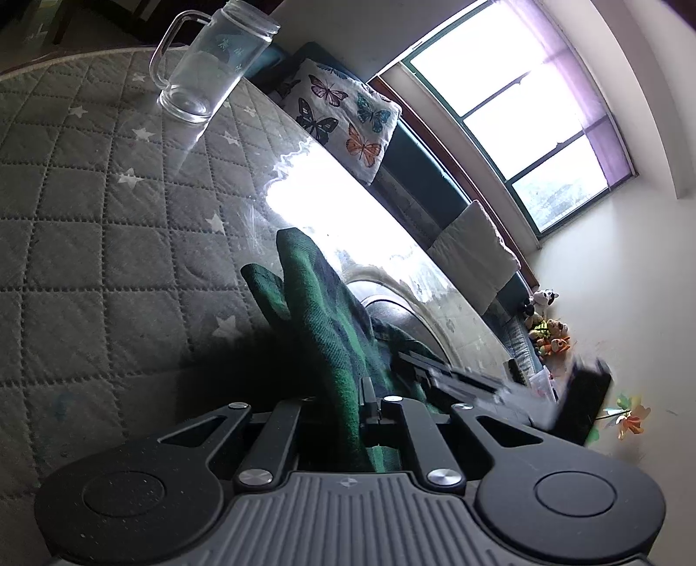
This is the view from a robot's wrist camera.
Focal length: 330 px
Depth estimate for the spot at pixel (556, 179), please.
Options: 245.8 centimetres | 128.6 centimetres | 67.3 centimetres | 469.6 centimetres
245.8 centimetres

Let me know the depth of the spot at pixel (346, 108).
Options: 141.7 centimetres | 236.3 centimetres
141.7 centimetres

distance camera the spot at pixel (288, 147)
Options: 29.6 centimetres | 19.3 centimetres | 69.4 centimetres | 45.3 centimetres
45.3 centimetres

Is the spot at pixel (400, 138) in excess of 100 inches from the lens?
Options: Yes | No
No

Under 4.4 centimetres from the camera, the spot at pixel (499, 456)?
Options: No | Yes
No

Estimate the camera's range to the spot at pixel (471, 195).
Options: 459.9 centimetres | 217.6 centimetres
217.6 centimetres

